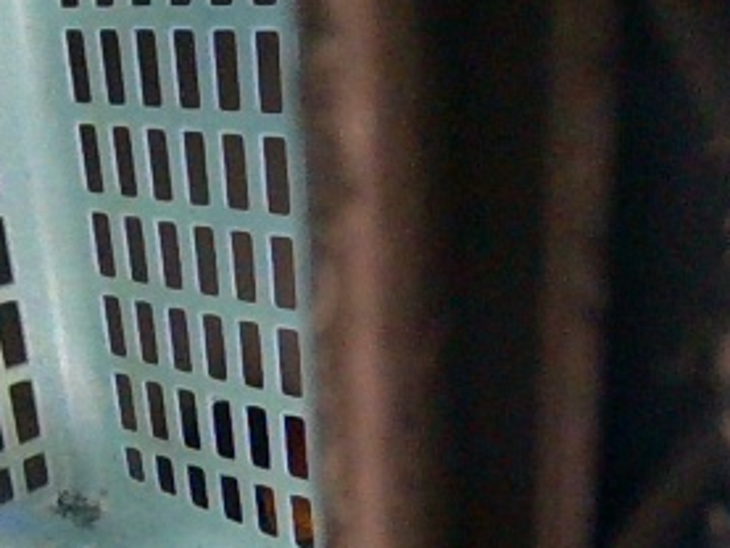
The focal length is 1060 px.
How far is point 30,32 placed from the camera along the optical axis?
0.33 meters

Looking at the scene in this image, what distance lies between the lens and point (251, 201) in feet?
0.98

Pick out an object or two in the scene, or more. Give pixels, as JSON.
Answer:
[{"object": "handle", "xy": [560, 388]}]

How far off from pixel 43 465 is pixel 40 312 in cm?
5.4

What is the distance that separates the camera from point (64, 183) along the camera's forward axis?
0.34 m

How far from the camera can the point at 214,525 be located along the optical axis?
0.33 metres

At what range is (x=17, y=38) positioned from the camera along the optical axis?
1.073 feet

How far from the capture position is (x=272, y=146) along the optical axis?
0.29m

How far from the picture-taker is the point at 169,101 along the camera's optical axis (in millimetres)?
306

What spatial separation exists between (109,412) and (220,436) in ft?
0.15

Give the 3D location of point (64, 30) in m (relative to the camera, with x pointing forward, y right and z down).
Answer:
(0.320, -0.086, -0.069)

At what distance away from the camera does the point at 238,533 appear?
0.33 m

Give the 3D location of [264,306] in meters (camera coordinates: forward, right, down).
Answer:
(0.308, -0.029, 0.010)
